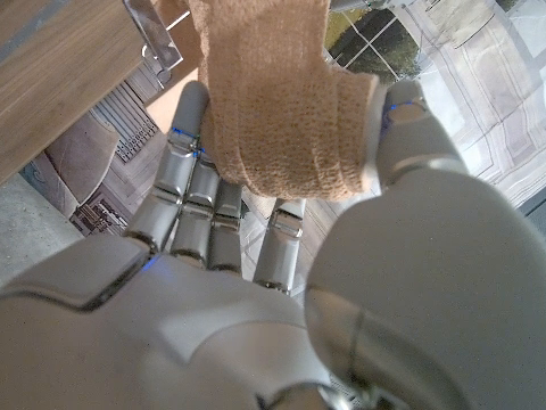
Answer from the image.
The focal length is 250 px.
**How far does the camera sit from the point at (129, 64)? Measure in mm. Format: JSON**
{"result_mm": 546}

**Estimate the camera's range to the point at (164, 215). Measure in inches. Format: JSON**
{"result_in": 4.0}

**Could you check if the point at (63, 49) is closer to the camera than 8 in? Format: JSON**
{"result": false}

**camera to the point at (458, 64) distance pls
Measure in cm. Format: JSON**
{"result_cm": 65.1}

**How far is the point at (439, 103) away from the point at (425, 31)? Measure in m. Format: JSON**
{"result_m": 0.153}

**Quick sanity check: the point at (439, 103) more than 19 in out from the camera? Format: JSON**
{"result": true}

